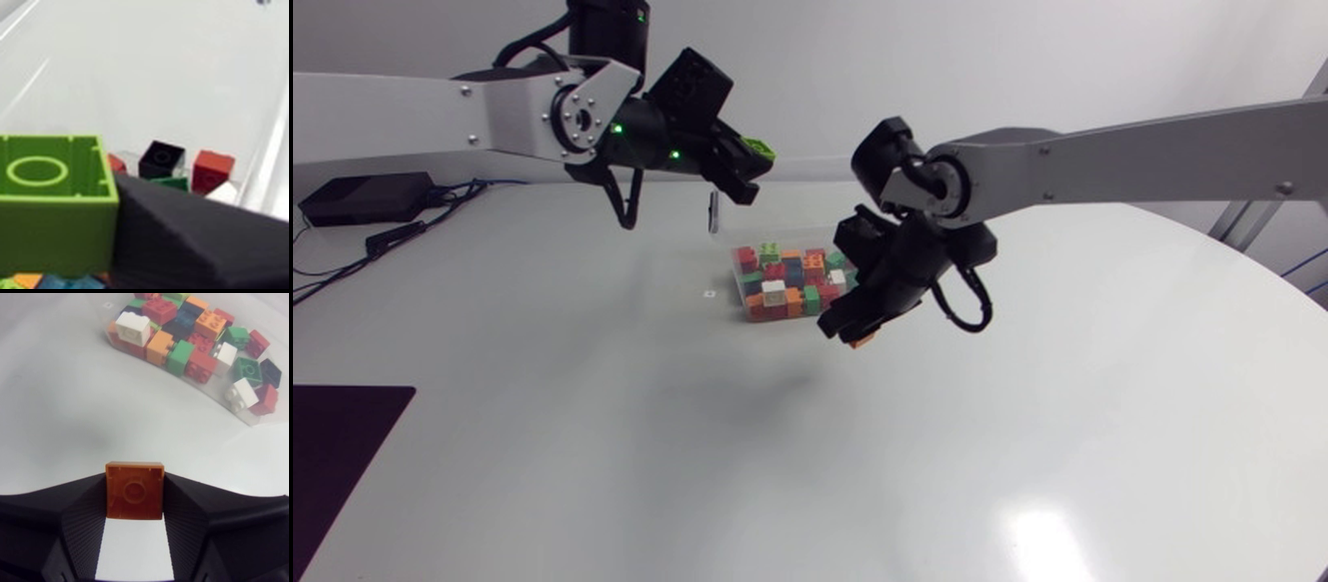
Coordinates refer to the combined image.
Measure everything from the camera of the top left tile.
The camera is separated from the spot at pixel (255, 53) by 310 millimeters.
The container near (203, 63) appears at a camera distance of 337 millimeters.
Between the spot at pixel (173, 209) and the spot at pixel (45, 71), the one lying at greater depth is the spot at pixel (45, 71).
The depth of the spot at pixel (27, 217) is 89 millimeters.
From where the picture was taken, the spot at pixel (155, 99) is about 387 millimeters away.
